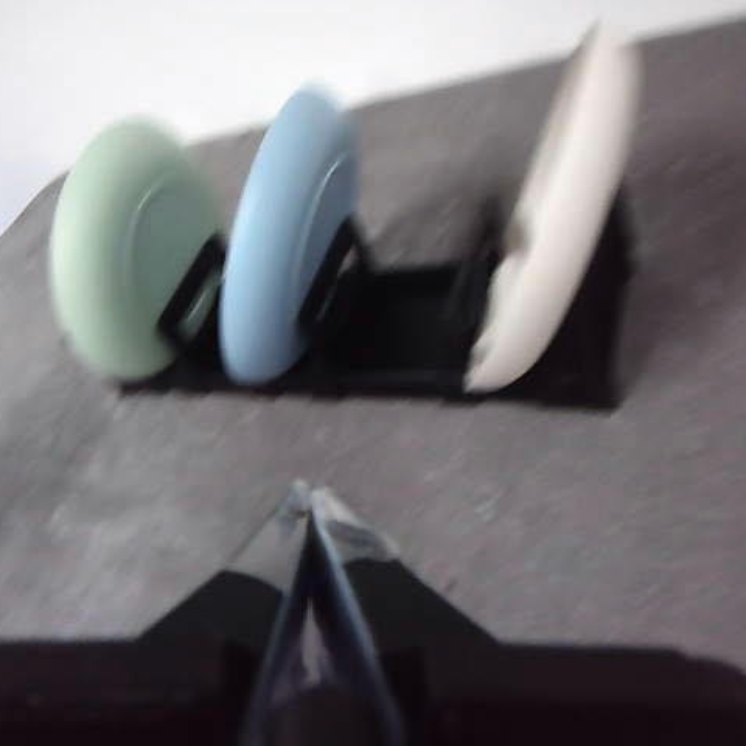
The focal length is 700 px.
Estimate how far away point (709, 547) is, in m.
0.32
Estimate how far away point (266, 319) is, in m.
0.40
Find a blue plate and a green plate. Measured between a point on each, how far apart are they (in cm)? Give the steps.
Blue plate: pixel (297, 195), depth ≈ 37.6 cm
Green plate: pixel (135, 213), depth ≈ 47.4 cm
Offset in the image plane ≈ 11.2 cm
Depth offset = 47.4 − 37.6 = 9.8 cm
Straight-line distance = √(offset in the image plane² + depth offset²) = √(11.2² + 9.8²) = 14.9 cm
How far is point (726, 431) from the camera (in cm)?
35.3
